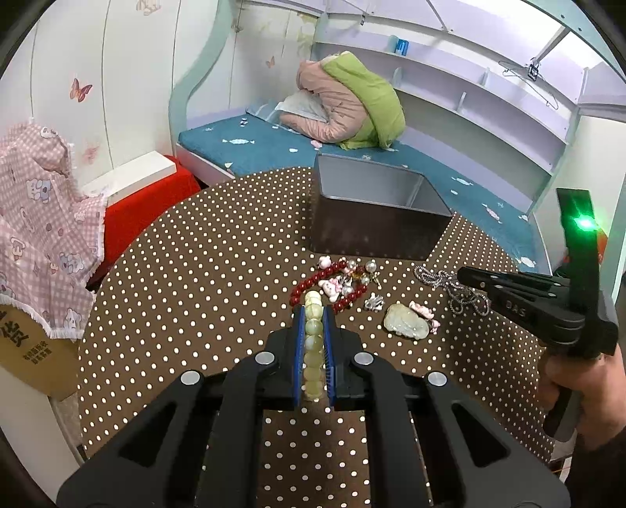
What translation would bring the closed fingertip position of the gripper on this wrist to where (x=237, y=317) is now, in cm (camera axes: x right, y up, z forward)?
(-6.1, -1.9, 5.2)

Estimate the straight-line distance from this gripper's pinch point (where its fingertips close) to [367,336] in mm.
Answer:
82

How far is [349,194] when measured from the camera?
0.992 feet

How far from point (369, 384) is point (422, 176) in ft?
0.932

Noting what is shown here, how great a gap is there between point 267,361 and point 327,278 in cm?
15.9

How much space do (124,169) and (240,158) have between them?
63.7cm

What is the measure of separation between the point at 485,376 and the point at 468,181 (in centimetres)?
149.1

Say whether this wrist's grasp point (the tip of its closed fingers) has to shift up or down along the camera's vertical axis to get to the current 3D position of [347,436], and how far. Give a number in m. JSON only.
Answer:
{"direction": "down", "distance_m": 0.092}

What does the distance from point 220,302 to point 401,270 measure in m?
0.184

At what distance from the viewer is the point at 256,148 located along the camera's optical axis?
1050 millimetres

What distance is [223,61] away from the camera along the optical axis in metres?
1.004

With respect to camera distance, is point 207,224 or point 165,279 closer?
point 165,279

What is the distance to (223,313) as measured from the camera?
18.2 cm

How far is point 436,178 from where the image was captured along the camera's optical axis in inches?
46.10

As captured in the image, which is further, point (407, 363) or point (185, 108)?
point (185, 108)

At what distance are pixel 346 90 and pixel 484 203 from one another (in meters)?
0.977

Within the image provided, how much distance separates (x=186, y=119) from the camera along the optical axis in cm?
107.9

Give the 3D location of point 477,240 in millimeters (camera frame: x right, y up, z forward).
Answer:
(262, 18, 319)

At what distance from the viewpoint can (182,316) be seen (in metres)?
0.172

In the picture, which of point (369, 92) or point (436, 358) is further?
point (369, 92)

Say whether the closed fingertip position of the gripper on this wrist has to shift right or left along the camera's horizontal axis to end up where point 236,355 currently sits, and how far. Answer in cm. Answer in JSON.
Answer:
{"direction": "left", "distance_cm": 5.7}

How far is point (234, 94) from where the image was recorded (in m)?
1.230

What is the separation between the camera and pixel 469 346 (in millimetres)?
189

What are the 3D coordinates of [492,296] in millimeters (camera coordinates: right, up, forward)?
(137, -34, 143)

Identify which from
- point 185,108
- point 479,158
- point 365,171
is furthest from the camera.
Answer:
point 479,158

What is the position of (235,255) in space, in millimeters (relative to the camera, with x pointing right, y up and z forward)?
(-76, -4, 229)

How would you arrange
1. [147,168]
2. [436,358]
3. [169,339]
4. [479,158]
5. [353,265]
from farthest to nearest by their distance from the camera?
[479,158] > [147,168] > [353,265] > [436,358] > [169,339]
